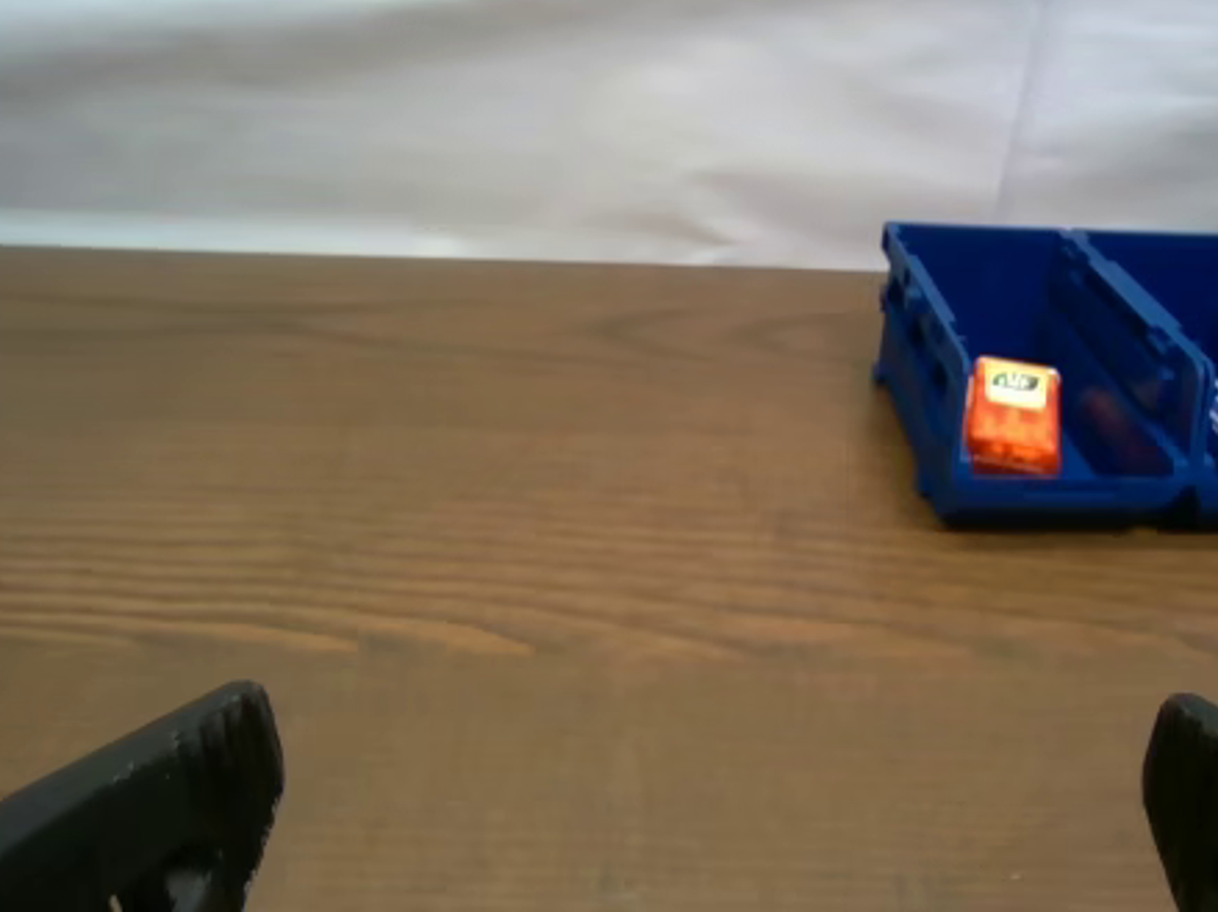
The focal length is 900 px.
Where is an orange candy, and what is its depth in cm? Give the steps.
Position in the image: (1011, 395)
Edges: (967, 414), (1058, 418)
Size in the image = √((1058 - 967)² + (418 - 414)²) = 91 px
Physical size ≈ 3.9 cm
Depth = focal length · physical size / size in the image = 900 · 3.9 / 91 = 38.6 cm
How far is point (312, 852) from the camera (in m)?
0.257
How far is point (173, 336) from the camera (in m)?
0.509
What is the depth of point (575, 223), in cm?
60.4
